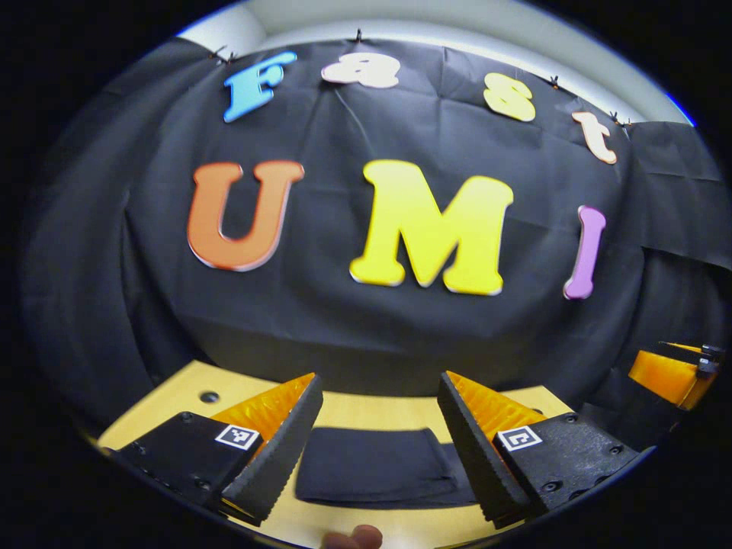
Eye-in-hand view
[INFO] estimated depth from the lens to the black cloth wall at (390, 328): 46.4 cm.
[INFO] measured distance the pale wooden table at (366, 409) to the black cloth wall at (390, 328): 24.7 cm.
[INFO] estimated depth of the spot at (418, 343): 46.7 cm.
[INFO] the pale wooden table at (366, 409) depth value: 49.5 cm.
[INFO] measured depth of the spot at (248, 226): 47.3 cm.
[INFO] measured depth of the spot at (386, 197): 44.3 cm.
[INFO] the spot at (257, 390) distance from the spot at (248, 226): 44.4 cm.
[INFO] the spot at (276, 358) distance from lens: 48.2 cm.
